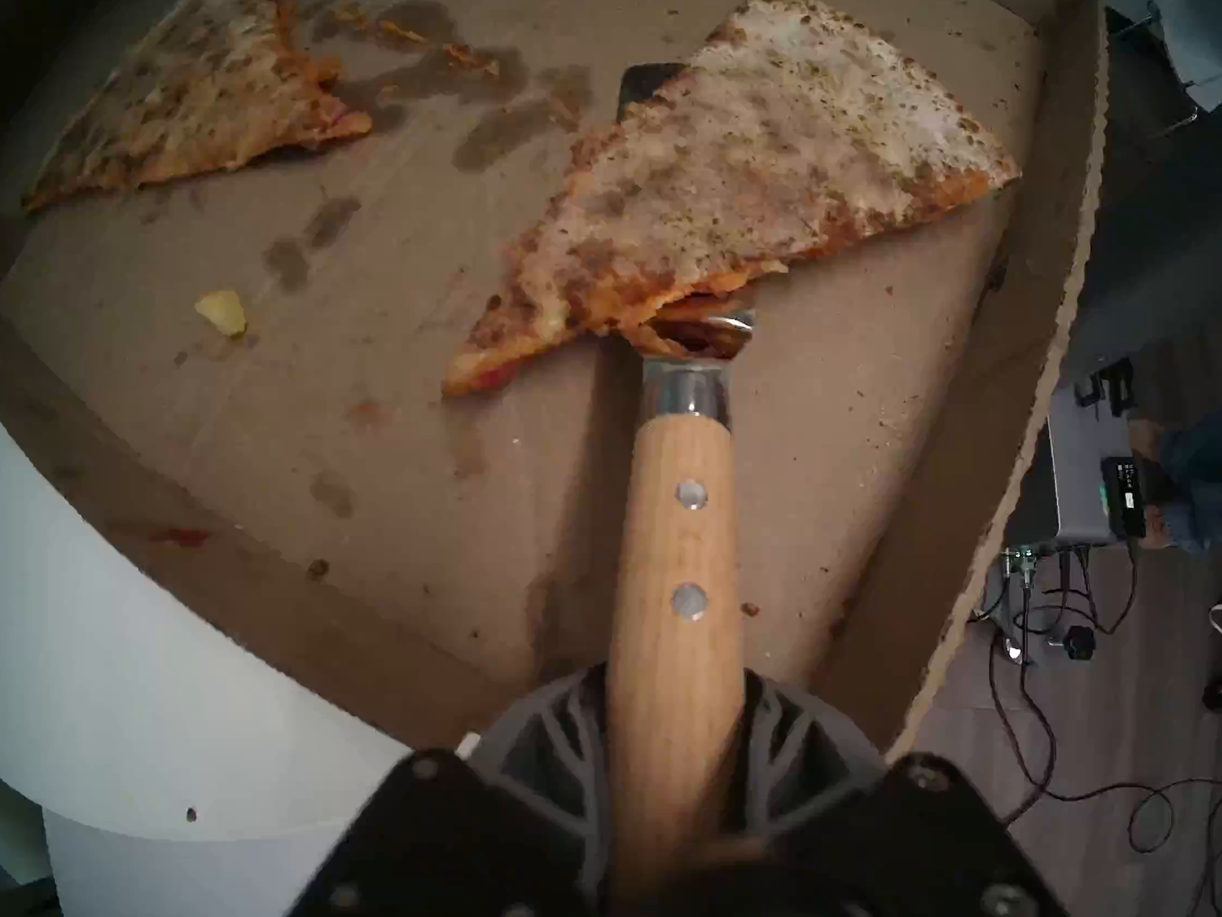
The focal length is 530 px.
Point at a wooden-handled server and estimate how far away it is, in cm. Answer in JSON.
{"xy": [674, 657], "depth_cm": 10.3}
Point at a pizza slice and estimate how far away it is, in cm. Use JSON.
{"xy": [796, 139], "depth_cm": 16.0}
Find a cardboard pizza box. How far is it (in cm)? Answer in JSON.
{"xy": [411, 551], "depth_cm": 15.0}
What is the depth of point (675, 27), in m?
0.189
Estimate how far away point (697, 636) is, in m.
0.106
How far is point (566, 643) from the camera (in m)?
0.151
